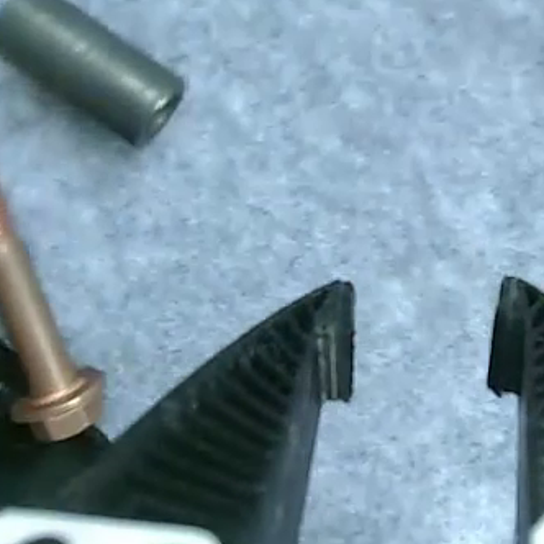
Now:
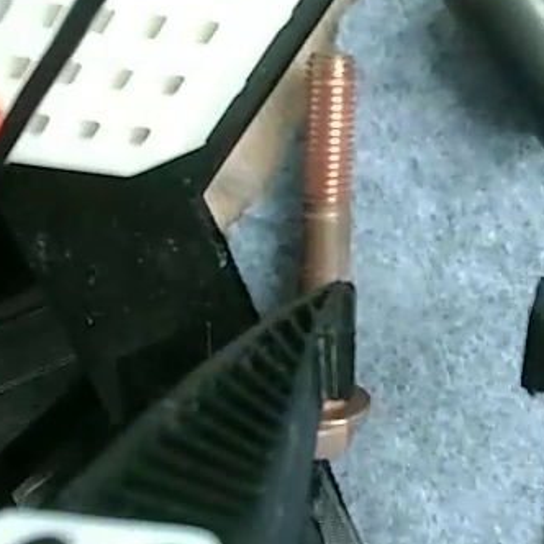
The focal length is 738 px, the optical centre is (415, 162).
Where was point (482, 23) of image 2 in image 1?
[23, 68]
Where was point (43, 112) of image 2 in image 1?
out of view
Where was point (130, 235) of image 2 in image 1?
out of view
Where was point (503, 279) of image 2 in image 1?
[173, 251]
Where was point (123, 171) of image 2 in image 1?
out of view
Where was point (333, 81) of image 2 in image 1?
out of view
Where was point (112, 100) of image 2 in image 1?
out of view
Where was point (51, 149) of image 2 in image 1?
out of view
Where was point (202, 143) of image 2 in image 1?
out of view
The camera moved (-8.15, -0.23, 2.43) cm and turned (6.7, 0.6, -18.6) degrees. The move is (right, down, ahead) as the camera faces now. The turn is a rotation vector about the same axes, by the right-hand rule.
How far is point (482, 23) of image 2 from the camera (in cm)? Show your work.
Same point in image 1: (23, 68)
Lens distortion: small
With the camera's turn undone = (23, 68) rotated by (-6.7, -0.6, 18.6) degrees = (56, 34)
Parallax in x = 56 - 482 = -426 px
Pixels from centre = 56 - 415 = -359 px
Depth = (focal length · move right - pixels from centre · move ahead) / parallax = (738 · (-8.15) - (-359) · 2.43) / (-426) = (-6014.7 - (-872.37)) / (-426) = -5142.33 / (-426) = 12.1 cm
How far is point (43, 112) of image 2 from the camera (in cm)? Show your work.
Same point in image 1: out of view, so can't triangulate
Depth by eye ≈ 12.8 cm
